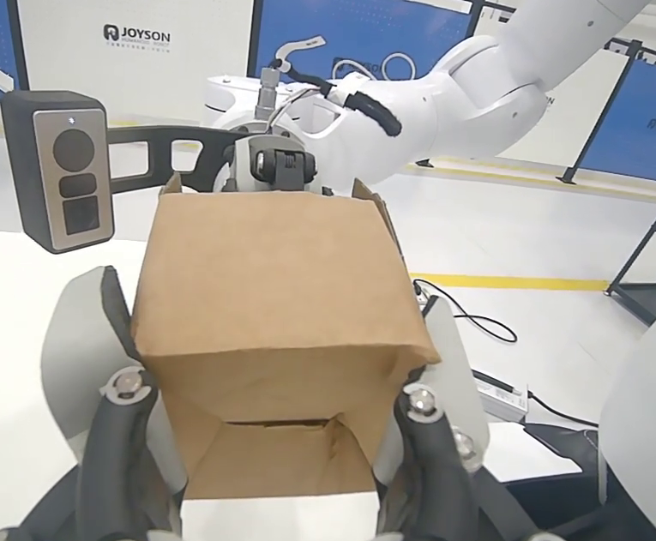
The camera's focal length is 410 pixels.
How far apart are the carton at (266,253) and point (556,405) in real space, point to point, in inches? 62.9 inches
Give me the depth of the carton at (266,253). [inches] 4.5 inches
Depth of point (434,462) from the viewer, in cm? 7.7 centimeters
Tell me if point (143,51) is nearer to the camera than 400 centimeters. yes
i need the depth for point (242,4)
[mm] 2488 millimeters
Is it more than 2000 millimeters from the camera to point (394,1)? yes
